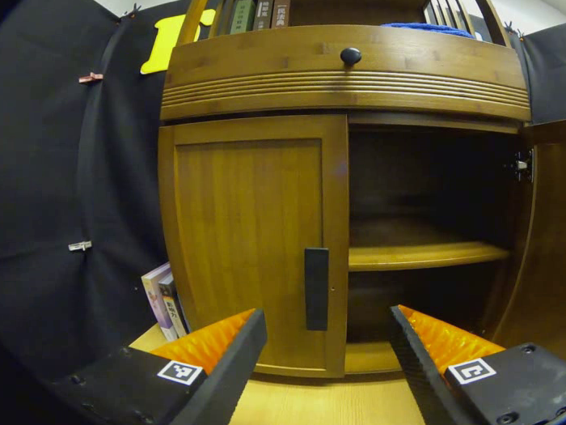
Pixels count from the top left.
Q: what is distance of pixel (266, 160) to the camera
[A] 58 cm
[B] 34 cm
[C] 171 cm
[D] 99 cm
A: [B] 34 cm
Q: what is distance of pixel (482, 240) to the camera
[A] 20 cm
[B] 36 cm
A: [B] 36 cm
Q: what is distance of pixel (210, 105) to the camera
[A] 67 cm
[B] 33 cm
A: [B] 33 cm
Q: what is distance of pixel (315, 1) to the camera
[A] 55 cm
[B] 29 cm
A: [A] 55 cm
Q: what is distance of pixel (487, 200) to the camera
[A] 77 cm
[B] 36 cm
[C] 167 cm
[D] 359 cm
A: [B] 36 cm
